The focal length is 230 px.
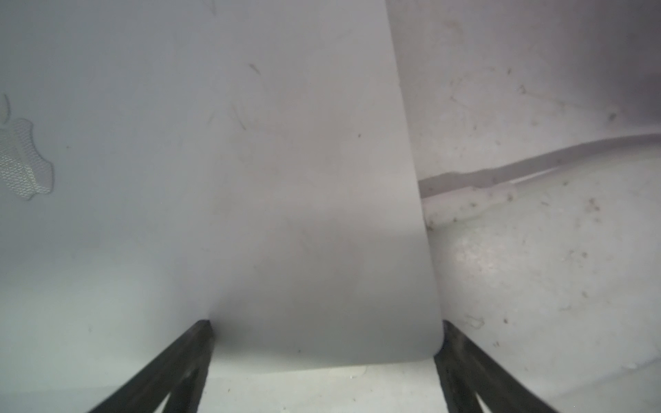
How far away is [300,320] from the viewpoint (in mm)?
94

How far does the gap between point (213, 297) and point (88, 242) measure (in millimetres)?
60

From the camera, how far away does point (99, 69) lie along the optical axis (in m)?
0.09

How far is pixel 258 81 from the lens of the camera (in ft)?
0.26

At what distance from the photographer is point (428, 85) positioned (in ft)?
0.26

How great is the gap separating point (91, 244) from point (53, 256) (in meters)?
0.02

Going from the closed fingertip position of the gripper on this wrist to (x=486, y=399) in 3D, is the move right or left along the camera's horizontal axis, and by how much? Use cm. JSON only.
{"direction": "right", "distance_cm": 4.5}

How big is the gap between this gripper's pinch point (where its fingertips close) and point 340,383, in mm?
39

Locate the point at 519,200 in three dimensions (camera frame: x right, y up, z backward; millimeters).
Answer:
(71, 1, -85)

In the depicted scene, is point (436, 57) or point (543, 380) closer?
point (436, 57)

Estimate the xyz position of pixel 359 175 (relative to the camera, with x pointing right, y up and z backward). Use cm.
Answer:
(1.2, 0.9, -8.3)

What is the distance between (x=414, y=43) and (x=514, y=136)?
0.05 m

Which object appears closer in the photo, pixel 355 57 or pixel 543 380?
pixel 355 57

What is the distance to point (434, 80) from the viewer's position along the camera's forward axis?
80 mm

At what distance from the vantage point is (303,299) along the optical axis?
9.3 centimetres

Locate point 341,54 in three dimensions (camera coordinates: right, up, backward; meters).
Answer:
(0.005, 0.046, -0.077)

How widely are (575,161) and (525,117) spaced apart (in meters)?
0.02

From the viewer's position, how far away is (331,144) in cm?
8.2

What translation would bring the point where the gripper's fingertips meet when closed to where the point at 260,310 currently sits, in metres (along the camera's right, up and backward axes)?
(-0.027, 0.009, -0.001)

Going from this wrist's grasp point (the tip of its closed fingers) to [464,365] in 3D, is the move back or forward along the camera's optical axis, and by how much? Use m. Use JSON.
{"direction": "back", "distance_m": 0.021}

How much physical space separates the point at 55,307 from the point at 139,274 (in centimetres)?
5.2

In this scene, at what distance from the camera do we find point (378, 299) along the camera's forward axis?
88 millimetres

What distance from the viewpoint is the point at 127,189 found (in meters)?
0.09
